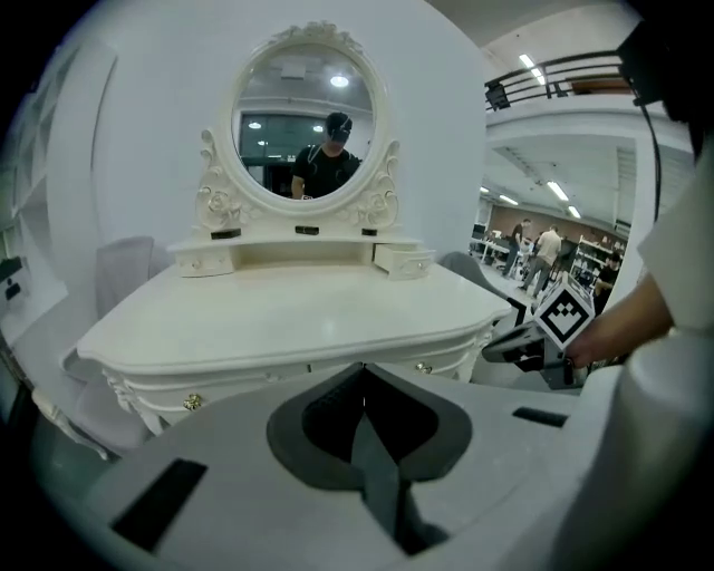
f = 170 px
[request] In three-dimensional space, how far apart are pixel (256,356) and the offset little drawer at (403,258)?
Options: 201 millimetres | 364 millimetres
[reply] 364 millimetres
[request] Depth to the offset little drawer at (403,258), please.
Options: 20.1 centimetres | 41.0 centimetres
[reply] 41.0 centimetres
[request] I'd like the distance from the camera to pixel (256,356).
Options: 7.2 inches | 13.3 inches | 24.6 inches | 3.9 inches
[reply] 7.2 inches
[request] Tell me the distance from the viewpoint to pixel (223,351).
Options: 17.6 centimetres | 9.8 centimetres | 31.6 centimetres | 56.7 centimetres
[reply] 17.6 centimetres
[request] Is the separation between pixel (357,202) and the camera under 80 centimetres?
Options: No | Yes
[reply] Yes
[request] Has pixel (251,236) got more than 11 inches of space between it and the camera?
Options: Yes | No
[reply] Yes
